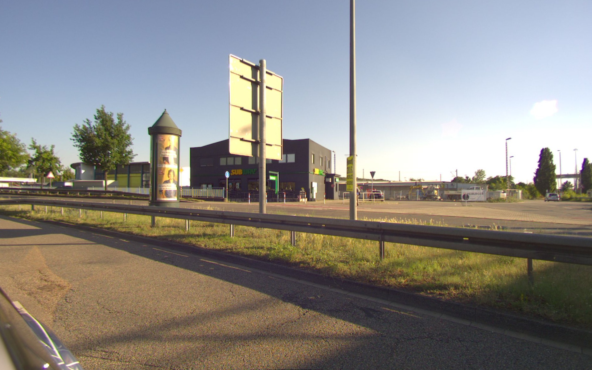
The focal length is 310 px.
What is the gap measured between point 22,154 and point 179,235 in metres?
28.5

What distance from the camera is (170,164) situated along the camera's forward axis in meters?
16.3

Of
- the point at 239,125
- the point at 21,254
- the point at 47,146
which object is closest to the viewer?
the point at 21,254

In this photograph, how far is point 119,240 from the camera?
8.80m

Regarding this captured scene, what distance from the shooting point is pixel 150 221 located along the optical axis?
1200 centimetres

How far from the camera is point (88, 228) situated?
10601mm

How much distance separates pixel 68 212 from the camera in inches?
641

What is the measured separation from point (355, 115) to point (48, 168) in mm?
45446

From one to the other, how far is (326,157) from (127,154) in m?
25.6

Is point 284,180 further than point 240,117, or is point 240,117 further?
point 284,180

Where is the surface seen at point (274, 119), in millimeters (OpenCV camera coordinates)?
(-603, -2256, 11113)

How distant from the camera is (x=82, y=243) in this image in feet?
27.4

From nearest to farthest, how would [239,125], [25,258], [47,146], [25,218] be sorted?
[25,258] → [239,125] → [25,218] → [47,146]

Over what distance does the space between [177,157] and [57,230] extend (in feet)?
22.2

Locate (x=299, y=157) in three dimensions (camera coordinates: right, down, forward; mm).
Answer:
(942, -3141, 37235)

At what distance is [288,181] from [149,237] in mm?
29669

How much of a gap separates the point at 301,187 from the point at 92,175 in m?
42.9

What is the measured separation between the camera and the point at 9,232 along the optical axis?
1083 centimetres

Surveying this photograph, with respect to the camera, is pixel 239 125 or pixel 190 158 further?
pixel 190 158

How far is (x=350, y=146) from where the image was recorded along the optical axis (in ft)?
26.8

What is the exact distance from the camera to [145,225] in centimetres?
1024

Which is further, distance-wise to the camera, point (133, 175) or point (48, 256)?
point (133, 175)

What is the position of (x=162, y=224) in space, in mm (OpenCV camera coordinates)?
(-4632, 1425, 11060)
